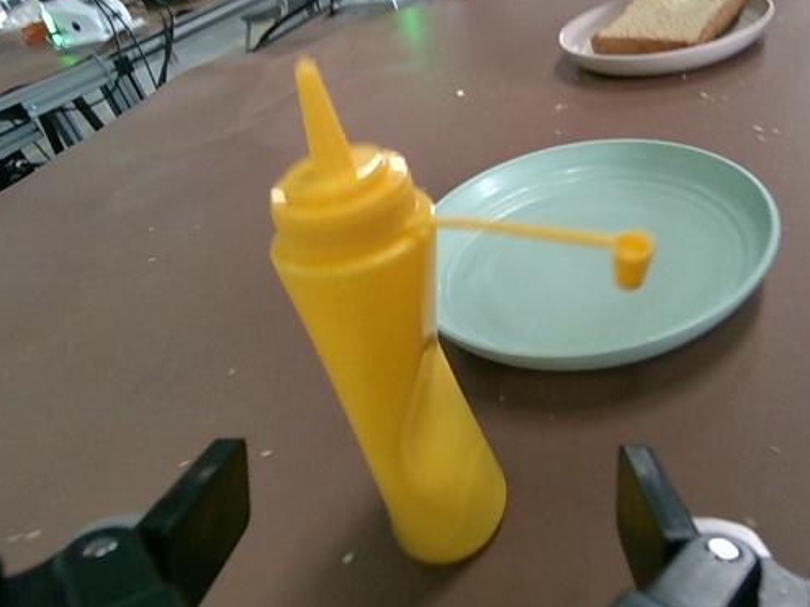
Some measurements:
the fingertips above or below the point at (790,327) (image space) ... below
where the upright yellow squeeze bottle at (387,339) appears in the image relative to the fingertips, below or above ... above
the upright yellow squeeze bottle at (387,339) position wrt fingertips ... 1.3 cm left, 3.2 cm up, 0.1 cm back
